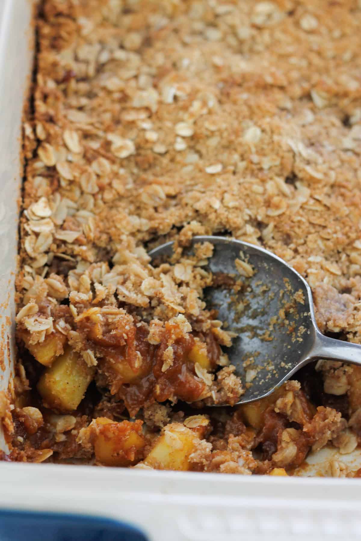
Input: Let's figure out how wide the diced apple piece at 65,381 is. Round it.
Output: 0.02 meters
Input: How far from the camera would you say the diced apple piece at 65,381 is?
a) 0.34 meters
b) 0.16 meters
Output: a) 0.34 meters
